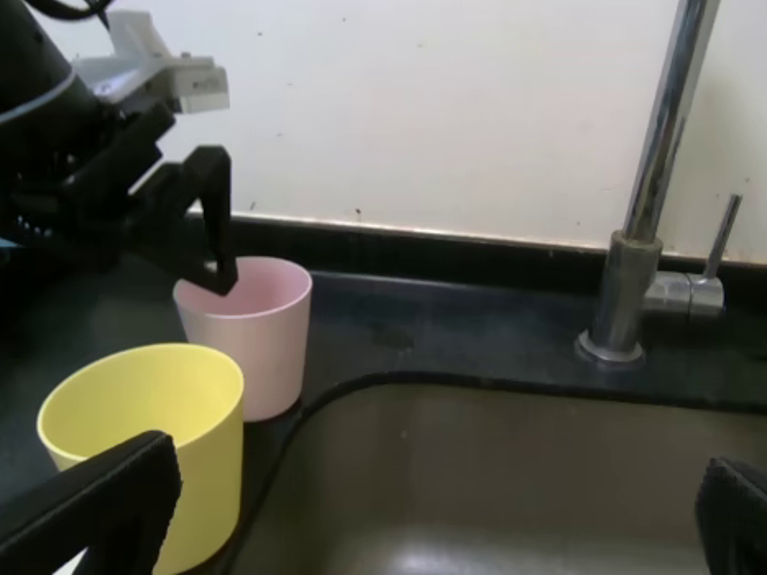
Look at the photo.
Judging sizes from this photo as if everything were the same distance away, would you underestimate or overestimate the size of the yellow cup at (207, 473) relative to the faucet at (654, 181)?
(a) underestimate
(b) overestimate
(b) overestimate
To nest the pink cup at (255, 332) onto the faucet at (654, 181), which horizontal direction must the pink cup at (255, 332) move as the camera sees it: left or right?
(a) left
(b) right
(b) right
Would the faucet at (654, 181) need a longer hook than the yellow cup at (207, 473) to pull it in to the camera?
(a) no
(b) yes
(b) yes
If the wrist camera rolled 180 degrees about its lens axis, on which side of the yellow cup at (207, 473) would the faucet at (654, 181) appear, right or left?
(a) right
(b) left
(b) left
